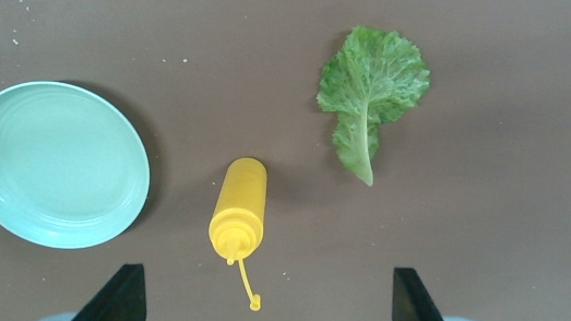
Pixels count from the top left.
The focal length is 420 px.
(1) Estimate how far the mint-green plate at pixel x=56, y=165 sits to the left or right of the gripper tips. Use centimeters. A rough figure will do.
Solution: left 27 centimeters
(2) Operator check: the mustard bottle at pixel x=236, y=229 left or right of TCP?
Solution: left
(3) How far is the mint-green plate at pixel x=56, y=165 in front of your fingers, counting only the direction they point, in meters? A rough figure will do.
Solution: 0.32 meters
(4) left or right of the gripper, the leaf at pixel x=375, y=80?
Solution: right
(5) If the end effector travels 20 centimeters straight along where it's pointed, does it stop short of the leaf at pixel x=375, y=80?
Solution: yes
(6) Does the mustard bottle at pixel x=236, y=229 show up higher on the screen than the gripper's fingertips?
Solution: yes
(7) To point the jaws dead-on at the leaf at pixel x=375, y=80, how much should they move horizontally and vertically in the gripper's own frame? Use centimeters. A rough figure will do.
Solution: right 9 centimeters, up 7 centimeters
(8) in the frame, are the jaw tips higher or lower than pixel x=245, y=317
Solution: higher
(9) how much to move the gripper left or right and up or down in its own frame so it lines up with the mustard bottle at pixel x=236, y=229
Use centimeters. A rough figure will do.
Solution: left 4 centimeters, down 5 centimeters
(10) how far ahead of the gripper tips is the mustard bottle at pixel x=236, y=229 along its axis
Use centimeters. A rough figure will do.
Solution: 18 centimeters
